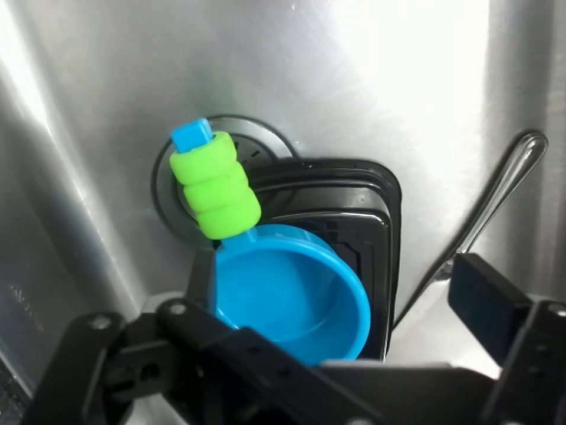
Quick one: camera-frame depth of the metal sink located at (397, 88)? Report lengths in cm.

~30.6 centimeters.

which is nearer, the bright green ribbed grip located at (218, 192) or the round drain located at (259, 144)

The bright green ribbed grip.

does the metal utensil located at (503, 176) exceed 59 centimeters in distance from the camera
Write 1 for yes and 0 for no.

0

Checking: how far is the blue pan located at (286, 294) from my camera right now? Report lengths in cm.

~29.9 centimeters.

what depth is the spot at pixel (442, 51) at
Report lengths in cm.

~29.6 centimeters.

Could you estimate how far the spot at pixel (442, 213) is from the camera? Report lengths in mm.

~354 millimeters.

